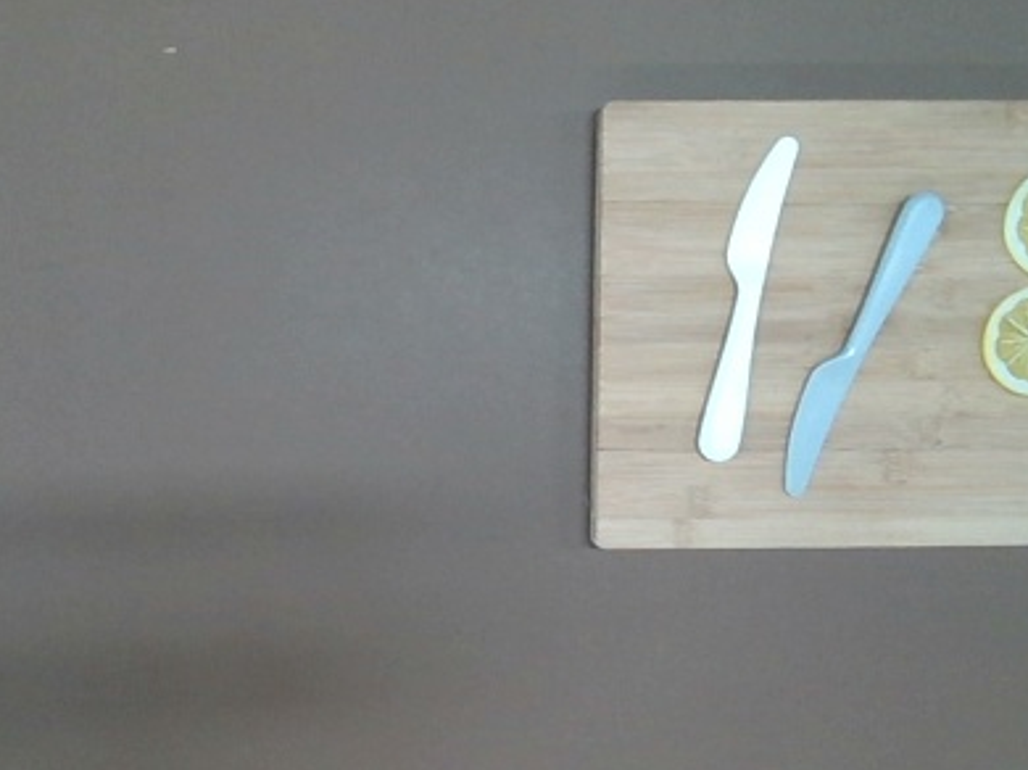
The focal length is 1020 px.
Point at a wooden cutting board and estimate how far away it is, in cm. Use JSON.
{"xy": [937, 460], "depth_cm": 56.0}
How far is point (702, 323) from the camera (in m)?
0.548
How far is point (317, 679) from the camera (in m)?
0.590
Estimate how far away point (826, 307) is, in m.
0.547
